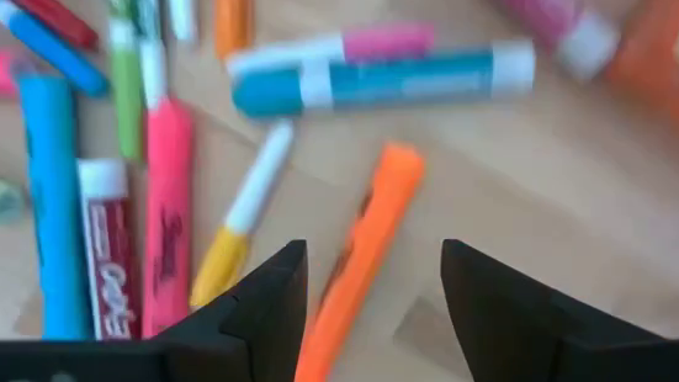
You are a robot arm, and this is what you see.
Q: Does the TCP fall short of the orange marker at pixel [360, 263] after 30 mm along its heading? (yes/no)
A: yes
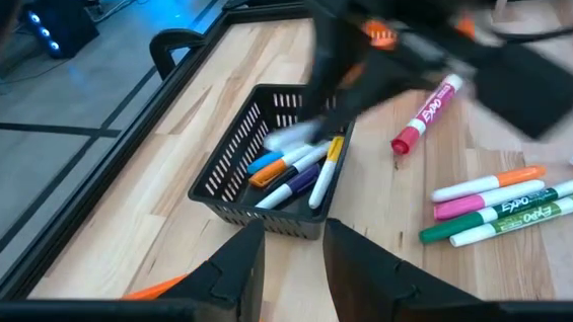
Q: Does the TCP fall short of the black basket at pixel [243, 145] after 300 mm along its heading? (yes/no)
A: no
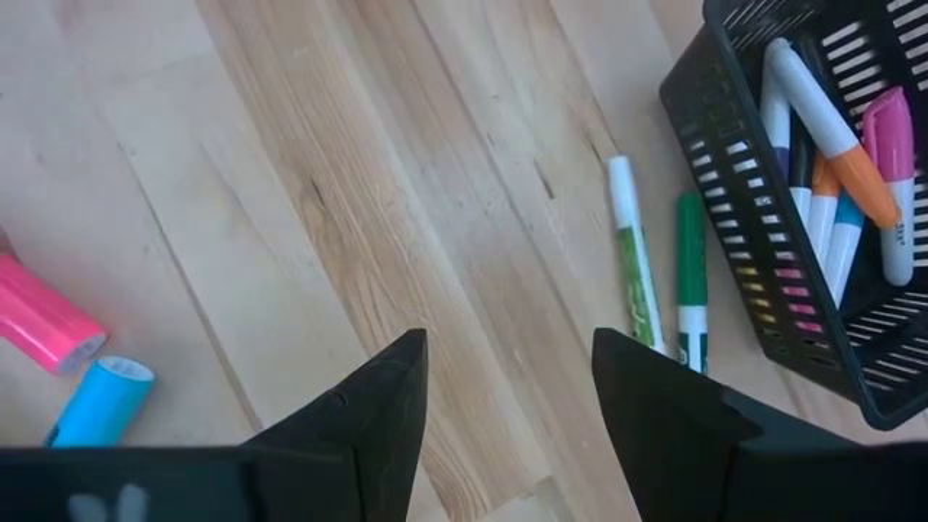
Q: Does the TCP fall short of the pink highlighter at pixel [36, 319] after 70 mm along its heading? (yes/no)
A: no
